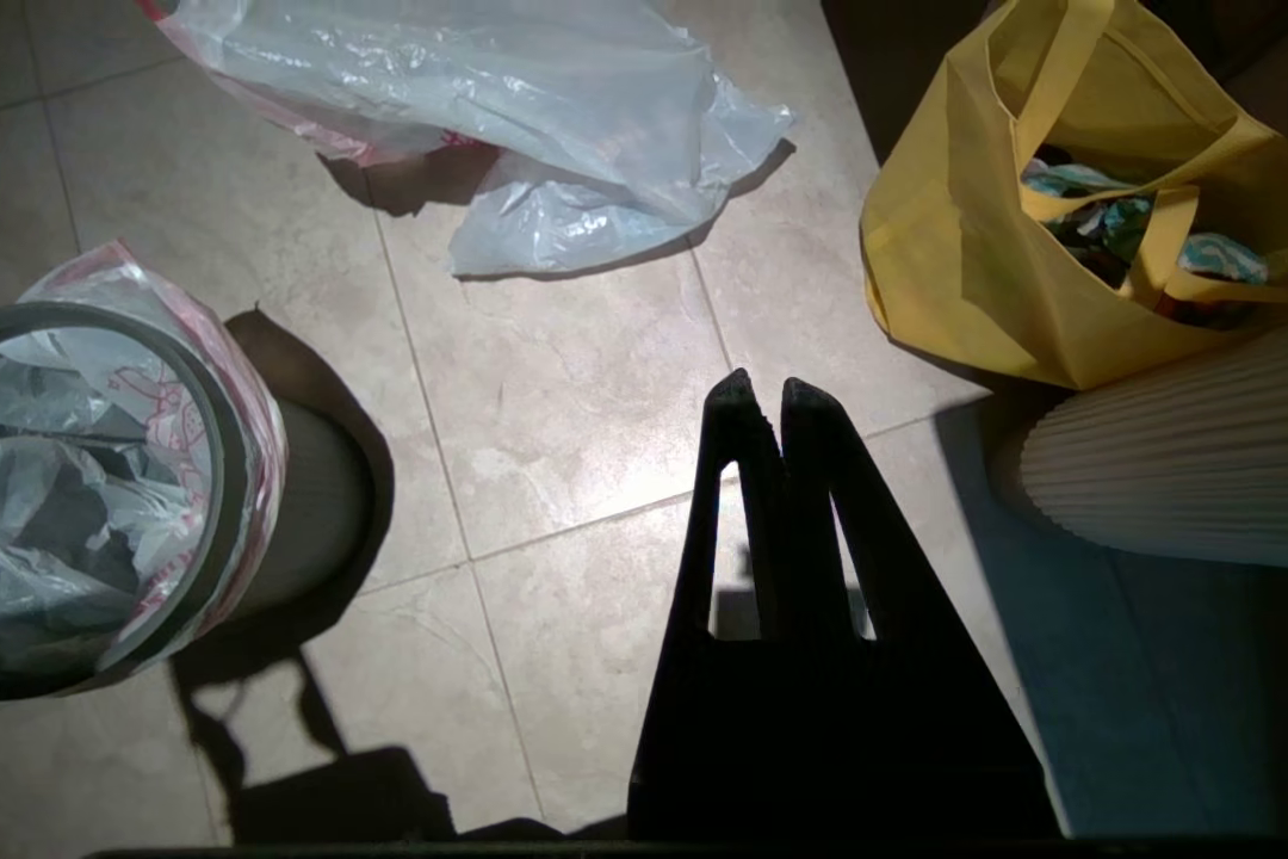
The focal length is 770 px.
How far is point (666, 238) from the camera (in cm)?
73.4
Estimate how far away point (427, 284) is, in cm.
78.4
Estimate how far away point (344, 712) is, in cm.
74.2
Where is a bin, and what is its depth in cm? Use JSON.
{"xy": [223, 453], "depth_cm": 50.0}
